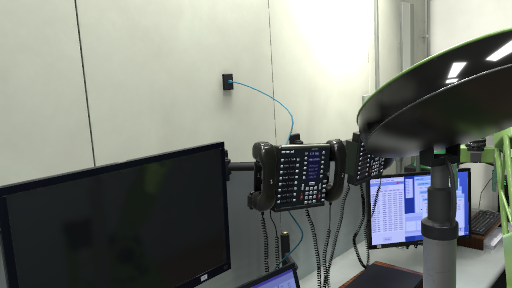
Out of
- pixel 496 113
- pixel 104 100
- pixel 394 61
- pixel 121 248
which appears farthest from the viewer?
pixel 394 61

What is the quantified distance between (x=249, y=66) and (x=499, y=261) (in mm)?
1538

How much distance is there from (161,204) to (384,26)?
1.936 meters

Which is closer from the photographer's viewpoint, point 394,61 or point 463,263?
point 463,263

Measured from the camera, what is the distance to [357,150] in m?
1.623

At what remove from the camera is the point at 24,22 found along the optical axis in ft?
3.628

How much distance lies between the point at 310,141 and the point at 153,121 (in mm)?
864

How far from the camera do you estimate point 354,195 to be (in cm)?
236.0

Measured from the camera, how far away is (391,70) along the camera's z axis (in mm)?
2590

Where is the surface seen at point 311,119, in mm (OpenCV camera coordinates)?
(258, -114, 2032)

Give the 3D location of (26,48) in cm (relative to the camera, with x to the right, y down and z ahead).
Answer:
(-58.5, -24.4, 111.3)

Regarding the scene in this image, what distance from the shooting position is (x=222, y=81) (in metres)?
1.611

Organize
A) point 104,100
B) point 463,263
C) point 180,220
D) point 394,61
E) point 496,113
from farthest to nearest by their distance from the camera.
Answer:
point 394,61
point 463,263
point 104,100
point 180,220
point 496,113

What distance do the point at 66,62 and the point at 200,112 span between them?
490mm

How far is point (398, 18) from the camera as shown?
2616mm

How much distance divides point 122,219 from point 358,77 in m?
1.687

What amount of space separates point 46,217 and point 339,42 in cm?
169.3

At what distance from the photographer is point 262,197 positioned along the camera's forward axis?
1.293 meters

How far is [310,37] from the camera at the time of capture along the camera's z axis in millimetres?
1988

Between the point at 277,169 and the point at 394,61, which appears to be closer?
the point at 277,169

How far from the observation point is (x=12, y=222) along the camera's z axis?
77.9cm

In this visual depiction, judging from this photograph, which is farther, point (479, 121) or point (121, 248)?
point (121, 248)

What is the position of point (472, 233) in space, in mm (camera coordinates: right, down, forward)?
(1127, 466, 2272)
